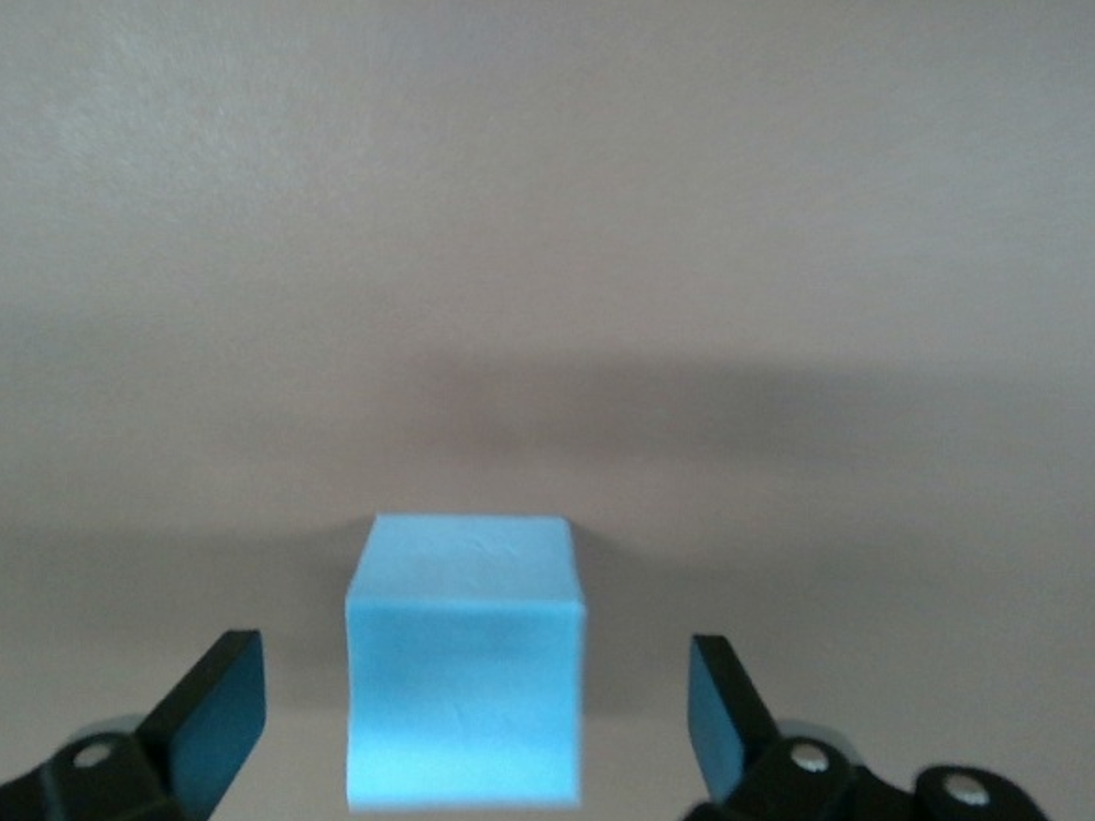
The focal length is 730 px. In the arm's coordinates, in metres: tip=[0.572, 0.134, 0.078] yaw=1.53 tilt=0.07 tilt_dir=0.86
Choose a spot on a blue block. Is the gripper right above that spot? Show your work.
Blue block: pixel (465, 608)
Where the gripper would land: (483, 609)
Offset right in the picture ~ -0.004 m
Offset up in the picture ~ 0.001 m
Picture right, in the arm's axes = (cos(yaw), sin(yaw)) = (cos(1.53), sin(1.53)) = (0.041, 0.999)
Picture up, in the arm's axes = (-sin(yaw), cos(yaw)) = (-0.999, 0.041)
Move = offset right * picture right + offset up * picture up = -0.004 * (0.041, 0.999) + 0.001 * (-0.999, 0.041) = (-0.001, -0.004) m
Target = tip + move = (0.572, 0.134) + (-0.001, -0.004) = (0.571, 0.130) m
Length of the move = sqrt((-0.001)**2 + (-0.004)**2) = 0.004 m
Lined up (within 0.02 m)? 0.004 < 0.02, so yes
